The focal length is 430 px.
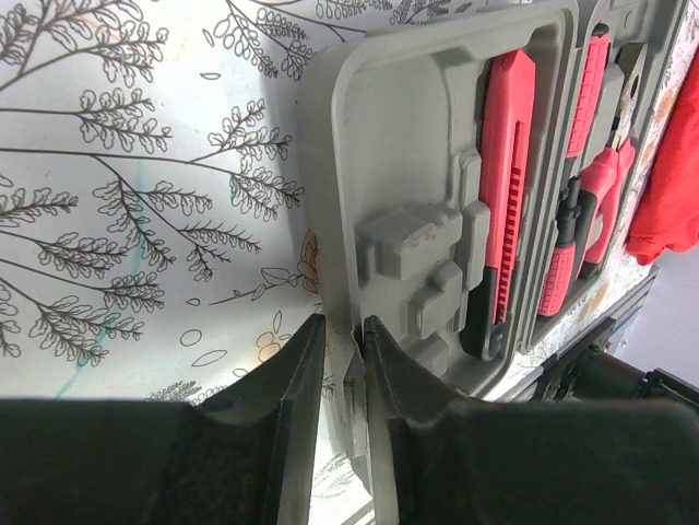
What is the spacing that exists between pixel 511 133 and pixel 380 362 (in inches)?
4.61

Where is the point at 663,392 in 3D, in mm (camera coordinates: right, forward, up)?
(311, 418, -124)

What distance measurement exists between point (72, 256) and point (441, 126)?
0.124 metres

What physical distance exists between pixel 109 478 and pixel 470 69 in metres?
0.163

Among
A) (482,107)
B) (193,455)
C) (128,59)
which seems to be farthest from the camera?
(482,107)

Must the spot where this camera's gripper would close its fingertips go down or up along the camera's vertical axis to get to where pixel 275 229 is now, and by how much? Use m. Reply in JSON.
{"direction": "up", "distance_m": 0.030}

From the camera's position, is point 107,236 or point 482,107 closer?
point 107,236

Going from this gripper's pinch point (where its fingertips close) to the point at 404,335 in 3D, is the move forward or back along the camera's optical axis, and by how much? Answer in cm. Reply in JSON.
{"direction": "forward", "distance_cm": 3.8}

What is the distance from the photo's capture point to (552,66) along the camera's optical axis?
0.165 metres

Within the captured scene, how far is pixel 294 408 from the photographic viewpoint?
7.0 cm

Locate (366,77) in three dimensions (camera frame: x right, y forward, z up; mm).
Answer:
(4, 126, 57)

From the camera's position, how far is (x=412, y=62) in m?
0.135

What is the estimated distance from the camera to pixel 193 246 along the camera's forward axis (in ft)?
0.375

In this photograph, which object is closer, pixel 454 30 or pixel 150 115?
pixel 150 115

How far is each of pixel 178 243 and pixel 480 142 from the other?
0.126 m

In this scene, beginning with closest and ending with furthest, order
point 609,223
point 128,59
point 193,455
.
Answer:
1. point 193,455
2. point 128,59
3. point 609,223

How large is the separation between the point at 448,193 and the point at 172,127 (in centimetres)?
11.2

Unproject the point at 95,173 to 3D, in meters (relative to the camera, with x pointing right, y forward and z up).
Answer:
(-0.056, 0.091, 0.021)

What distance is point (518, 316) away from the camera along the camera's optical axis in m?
0.240

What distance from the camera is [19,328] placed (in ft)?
0.305

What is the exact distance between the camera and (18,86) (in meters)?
0.078

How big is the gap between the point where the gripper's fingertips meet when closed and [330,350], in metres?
0.017

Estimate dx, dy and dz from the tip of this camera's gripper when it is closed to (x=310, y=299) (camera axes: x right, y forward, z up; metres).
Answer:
(-0.011, 0.004, 0.007)

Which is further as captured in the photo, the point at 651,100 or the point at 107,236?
the point at 651,100

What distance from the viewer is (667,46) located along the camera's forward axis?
23.7cm

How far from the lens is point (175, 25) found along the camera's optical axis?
0.091 meters
